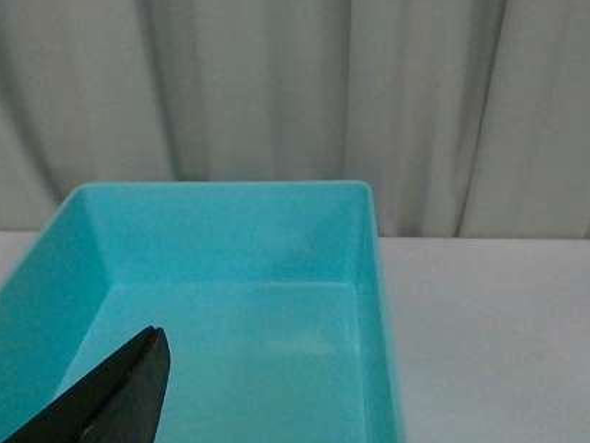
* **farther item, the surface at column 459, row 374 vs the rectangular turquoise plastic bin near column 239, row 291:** the rectangular turquoise plastic bin near column 239, row 291
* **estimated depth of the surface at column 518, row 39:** 453 millimeters
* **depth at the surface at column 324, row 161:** 544 millimeters
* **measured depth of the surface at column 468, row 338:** 465 millimeters
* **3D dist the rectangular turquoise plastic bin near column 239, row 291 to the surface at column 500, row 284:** 239 millimeters
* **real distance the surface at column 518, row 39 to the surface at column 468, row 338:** 249 millimeters
